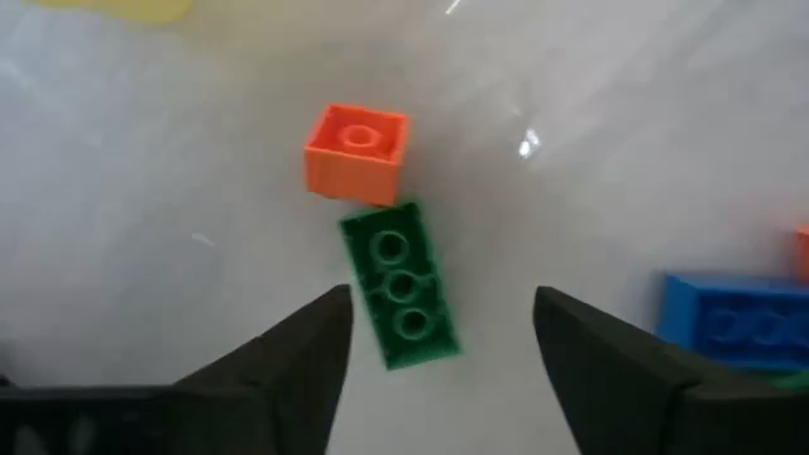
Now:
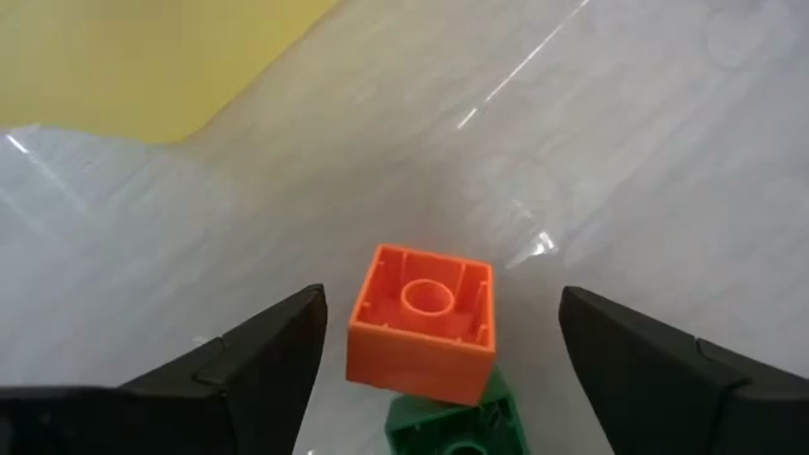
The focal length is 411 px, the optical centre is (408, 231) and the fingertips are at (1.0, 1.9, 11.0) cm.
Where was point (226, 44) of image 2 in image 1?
out of view
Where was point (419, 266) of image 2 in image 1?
[357, 117]
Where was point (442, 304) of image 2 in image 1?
[370, 140]
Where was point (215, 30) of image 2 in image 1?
out of view
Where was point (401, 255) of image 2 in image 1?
[347, 108]
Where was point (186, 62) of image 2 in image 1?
out of view
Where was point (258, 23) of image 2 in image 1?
out of view
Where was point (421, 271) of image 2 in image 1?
[358, 120]
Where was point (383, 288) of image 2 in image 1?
[330, 129]
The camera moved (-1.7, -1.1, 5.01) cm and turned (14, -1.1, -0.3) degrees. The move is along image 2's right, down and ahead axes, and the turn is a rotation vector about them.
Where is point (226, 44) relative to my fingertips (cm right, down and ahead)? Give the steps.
In image 1: out of view, so can't triangulate
Depth by eye ≈ 11.1 cm
Right of the camera = (x − centre x) × depth ÷ focal length = (226 − 408) × 11.1 ÷ 411 = -4.9 cm
Down from the camera = (y − centre y) × depth ÷ focal length = (44 − 231) × 11.1 ÷ 411 = -5.1 cm
From the fingertips = (right, down, depth) − fingertips = (-4.9, -5.1, 11.1) − (1.0, 1.9, 11.0) = (-5.9, -7.0, 0.1) cm
Between the fingers? no
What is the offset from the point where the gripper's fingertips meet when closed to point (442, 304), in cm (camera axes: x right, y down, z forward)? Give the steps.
In image 1: (370, 140)
Lens distortion: small
Without the rotation = (370, 140) rotated by (-14, 1.1, 0.3) degrees = (379, 242)
Shift in x = 379 − 442 = -63 px
Pixels from centre = 379 − 408 = -29 px
Depth = (focal length × move right − pixels from centre × move ahead) ÷ shift = (411 × (-1.7) − (-29) × 5.01) ÷ (-63) = (-698.7 − (-145.29)) ÷ (-63) = -553.41 ÷ (-63) = 8.8 cm
Right of the camera = (x − centre x) × depth ÷ focal length = (442 − 408) × 8.8 ÷ 411 = 0.7 cm
Down from the camera = (y − centre y) × depth ÷ focal length = (304 − 231) × 8.8 ÷ 411 = 1.6 cm
From the fingertips = (right, down, depth) − fingertips = (0.7, 1.6, 8.8) − (1.0, 1.9, 11.0) = (-0.3, -0.3, -2.2) cm
Between the fingers? maybe
